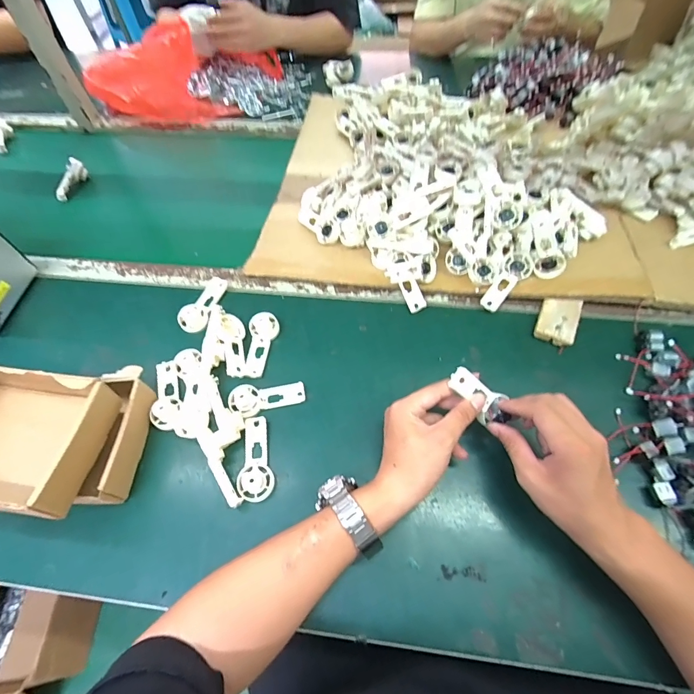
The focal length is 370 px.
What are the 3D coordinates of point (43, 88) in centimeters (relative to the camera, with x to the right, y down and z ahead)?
(-78.4, -66.9, 96.8)

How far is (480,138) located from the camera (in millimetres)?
649

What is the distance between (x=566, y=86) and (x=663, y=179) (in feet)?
0.971

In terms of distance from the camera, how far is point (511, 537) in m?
0.396

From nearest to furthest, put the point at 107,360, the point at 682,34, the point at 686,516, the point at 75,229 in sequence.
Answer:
1. the point at 686,516
2. the point at 107,360
3. the point at 75,229
4. the point at 682,34

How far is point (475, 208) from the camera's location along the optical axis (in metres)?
0.542

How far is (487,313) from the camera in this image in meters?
0.530

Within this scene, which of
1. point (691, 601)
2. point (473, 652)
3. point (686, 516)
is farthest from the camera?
point (686, 516)

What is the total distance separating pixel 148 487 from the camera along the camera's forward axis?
1.422 feet

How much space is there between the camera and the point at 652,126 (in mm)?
601

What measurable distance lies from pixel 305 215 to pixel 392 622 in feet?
1.874

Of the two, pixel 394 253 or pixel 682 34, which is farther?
pixel 682 34

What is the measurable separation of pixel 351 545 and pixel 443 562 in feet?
0.364

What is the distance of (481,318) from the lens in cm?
52.9

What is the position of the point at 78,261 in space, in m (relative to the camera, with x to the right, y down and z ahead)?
(-0.449, -0.143, 0.626)

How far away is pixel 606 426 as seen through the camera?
0.451m

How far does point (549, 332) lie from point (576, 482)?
0.232 meters

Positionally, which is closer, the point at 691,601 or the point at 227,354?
the point at 691,601

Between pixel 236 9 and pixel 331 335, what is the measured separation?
0.823 m

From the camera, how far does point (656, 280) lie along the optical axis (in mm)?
525

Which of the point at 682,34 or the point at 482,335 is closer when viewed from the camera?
the point at 482,335

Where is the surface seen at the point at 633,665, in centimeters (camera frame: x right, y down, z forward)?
(26.2, 29.2, 34.3)

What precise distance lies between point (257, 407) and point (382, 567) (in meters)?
0.228
